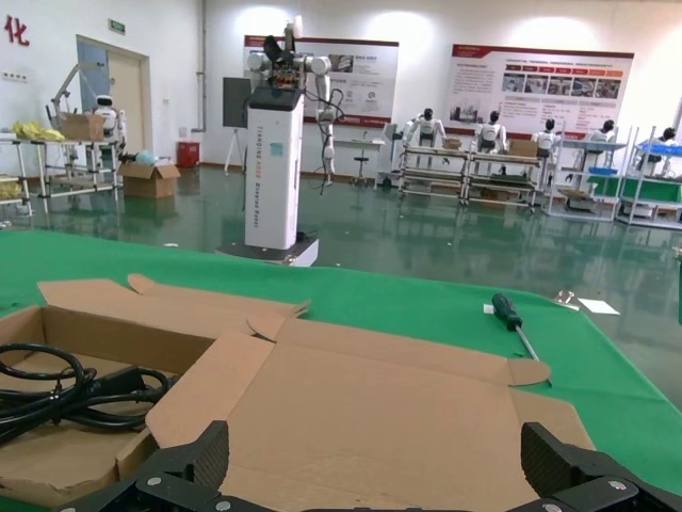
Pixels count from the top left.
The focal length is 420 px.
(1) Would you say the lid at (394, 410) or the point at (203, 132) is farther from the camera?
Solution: point at (203, 132)
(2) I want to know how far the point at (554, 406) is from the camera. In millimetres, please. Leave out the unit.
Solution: 411
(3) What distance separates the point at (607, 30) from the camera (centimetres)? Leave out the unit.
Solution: 556.5
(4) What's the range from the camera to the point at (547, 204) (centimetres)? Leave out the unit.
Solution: 574.6
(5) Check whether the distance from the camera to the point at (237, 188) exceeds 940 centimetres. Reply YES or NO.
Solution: NO
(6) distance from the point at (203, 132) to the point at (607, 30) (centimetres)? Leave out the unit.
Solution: 614.0
